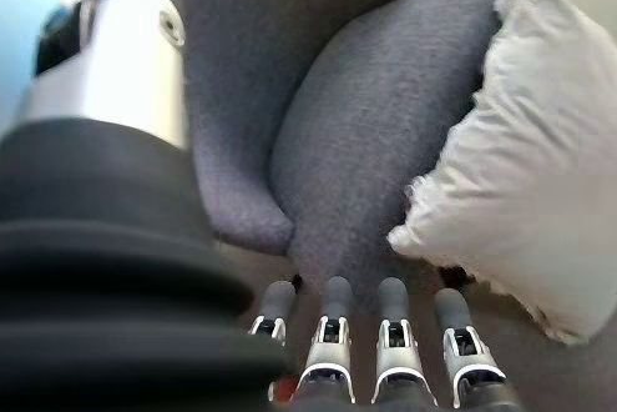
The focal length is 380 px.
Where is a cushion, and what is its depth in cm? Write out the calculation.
Pixel: (551, 190)
Edge pixels: (494, 286), (614, 43)
Span in pixels = √((614 − 494)² + (286 − 43)²) = 271 px
True span ≈ 35.1 cm
Distance from the camera = focal length × true span ÷ span in pixels = 380 × 35.1 ÷ 271 = 49.2 cm
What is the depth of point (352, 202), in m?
0.580
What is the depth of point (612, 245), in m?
0.524
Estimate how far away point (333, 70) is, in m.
0.832
